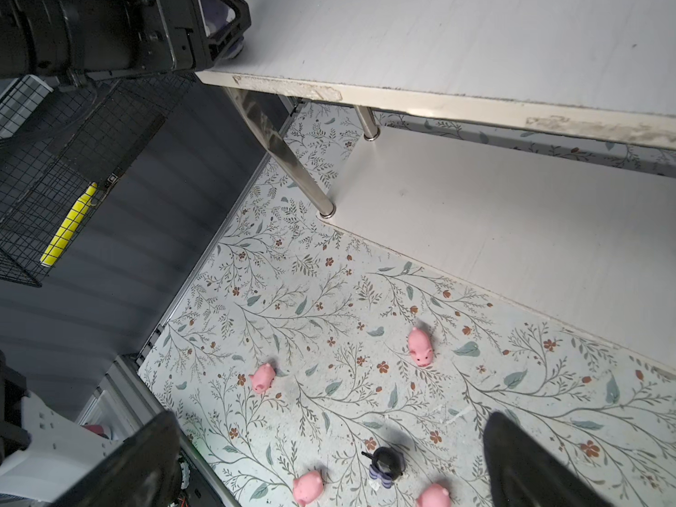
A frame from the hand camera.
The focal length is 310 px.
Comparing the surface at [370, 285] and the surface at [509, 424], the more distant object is the surface at [370, 285].
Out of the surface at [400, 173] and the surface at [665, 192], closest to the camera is the surface at [665, 192].
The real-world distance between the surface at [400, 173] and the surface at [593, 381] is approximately 14 inches.
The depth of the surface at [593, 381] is 14 inches.
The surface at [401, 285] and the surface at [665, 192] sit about 13 inches from each other.
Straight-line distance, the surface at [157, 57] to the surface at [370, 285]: 16 inches.
